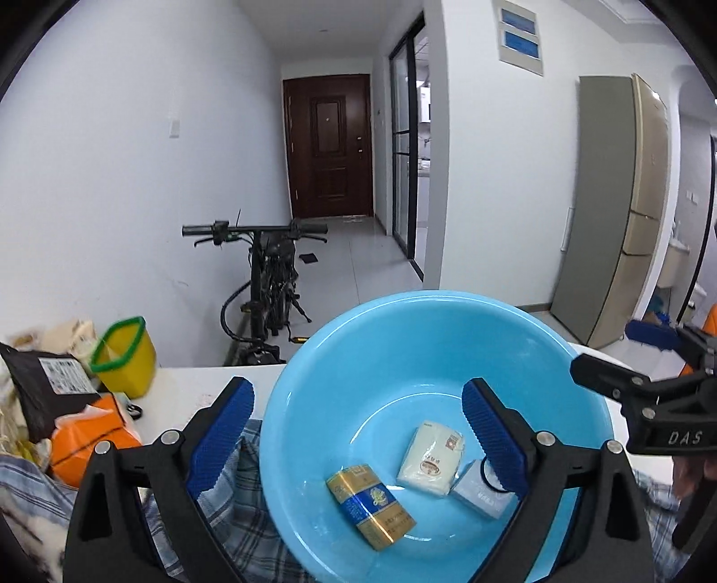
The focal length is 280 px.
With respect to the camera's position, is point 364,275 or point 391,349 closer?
point 391,349

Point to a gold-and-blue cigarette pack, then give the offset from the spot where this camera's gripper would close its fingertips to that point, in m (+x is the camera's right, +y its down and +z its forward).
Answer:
(370, 505), offset (0.010, 0.139, 0.061)

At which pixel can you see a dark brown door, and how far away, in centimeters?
(330, 144), 340.5 centimeters

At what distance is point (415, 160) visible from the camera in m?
2.107

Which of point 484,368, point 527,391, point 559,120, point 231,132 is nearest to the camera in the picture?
point 527,391

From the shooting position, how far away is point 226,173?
1.461m

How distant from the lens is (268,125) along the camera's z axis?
234.7 centimetres

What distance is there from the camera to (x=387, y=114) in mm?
2525

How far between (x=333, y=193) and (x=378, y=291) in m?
2.331

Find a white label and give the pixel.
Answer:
[69, 376]

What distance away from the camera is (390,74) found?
2.188 metres

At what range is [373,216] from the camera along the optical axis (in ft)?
13.323

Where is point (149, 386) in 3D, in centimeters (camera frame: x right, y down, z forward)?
(-36.6, 14.6, 36.4)

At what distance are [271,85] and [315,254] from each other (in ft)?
6.894

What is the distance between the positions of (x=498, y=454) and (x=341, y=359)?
0.193 meters

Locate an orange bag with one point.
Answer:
(90, 442)

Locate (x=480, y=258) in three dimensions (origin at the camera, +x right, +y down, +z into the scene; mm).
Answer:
(731, -267, 1521)

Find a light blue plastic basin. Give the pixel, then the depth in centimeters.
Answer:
[314, 404], 22.3 centimeters

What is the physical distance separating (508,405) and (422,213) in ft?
8.285

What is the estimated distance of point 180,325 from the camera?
0.970 meters

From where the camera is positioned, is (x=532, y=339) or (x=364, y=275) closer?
(x=532, y=339)

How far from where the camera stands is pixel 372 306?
27.7cm
